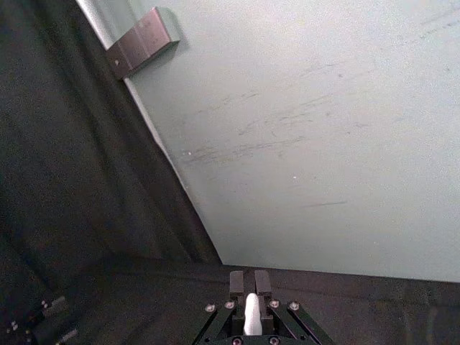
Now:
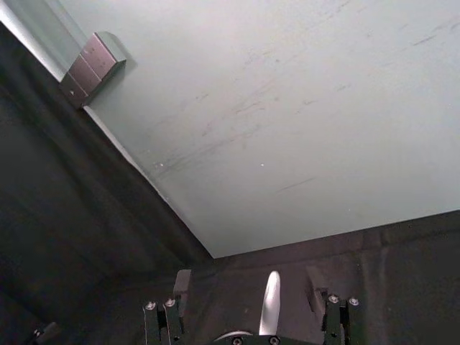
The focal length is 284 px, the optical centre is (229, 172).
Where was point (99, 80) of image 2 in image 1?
[148, 55]
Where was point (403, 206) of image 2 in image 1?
[434, 253]
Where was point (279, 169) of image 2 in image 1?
[311, 186]
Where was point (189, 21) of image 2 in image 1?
[256, 15]
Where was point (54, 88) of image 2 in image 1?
[100, 55]
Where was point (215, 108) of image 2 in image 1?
[260, 110]
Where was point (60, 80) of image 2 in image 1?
[107, 47]
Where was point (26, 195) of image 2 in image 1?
[51, 156]
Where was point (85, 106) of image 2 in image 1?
[126, 79]
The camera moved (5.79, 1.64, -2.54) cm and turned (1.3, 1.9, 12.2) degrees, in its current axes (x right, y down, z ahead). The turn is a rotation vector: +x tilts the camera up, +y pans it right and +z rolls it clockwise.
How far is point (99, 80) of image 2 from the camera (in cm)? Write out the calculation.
Match in image 1: (148, 55)
Lens distortion: small
Corrected for the turn = (148, 55) rotated by (-1.3, -1.9, -12.2) degrees = (116, 82)
Shift in x = 116 - 99 = 17 px
Pixels from centre = 116 - 229 = -113 px
Depth = (focal length × move right - pixels from centre × move ahead) / shift = (284 × 5.79 - (-113) × (-2.54)) / 17 = (1644.36 - 287.02) / 17 = 1357.34 / 17 = 79.8 cm
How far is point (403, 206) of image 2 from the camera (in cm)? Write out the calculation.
Match in image 1: (434, 253)
Lens distortion: small
Corrected for the turn = (434, 253) rotated by (-1.3, -1.9, -12.2) degrees = (434, 214)
Shift in x = 434 - 403 = 31 px
Pixels from centre = 434 - 229 = 205 px
Depth = (focal length × move right - pixels from centre × move ahead) / shift = (284 × 5.79 - 205 × (-2.54)) / 31 = (1644.36 - (-520.7)) / 31 = 2165.06 / 31 = 69.8 cm
